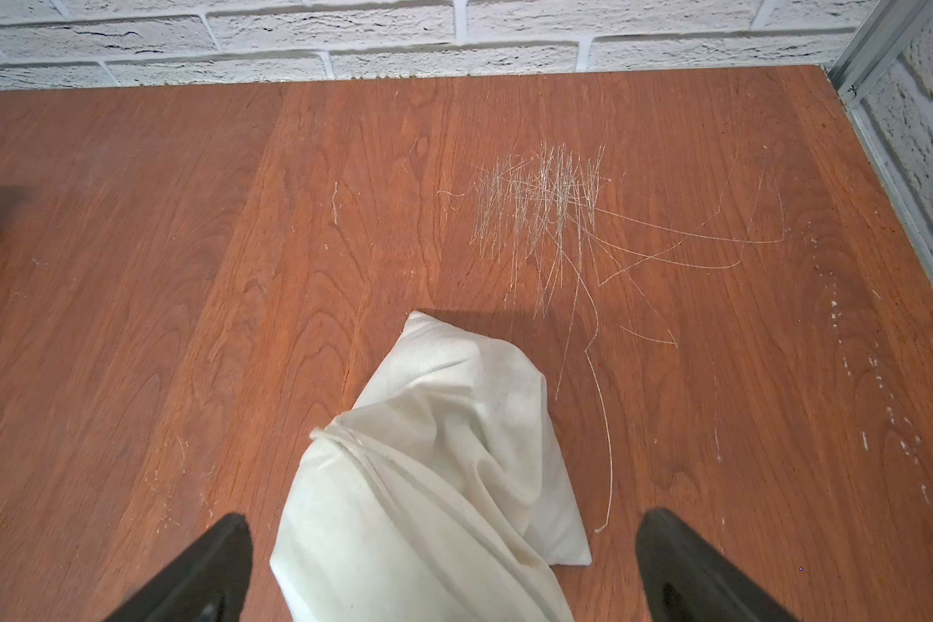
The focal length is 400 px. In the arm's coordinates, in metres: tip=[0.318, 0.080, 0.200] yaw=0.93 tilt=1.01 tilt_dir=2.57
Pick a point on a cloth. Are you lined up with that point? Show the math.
Cloth: pixel (430, 513)
Where the gripper would land if lowered straight down: (473, 551)
Error right in the picture ≈ -0.018 m
Error up in the picture ≈ 0.014 m
Picture right, in the arm's axes = (cos(yaw), sin(yaw)) = (cos(0.93), sin(0.93)) = (0.598, 0.802)
Picture up, in the arm's axes = (-sin(yaw), cos(yaw)) = (-0.802, 0.598)
Move = error right * picture right + error up * picture up = -0.018 * (0.598, 0.802) + 0.014 * (-0.802, 0.598) = (-0.022, -0.006) m
Goal = tip + move = (0.318, 0.080) + (-0.022, -0.006) = (0.296, 0.074) m
Length of the move = sqrt((-0.022)^2 + (-0.006)^2) = 0.023 m
Lined up (within 0.02 m)? 0.023 >= 0.02, so no
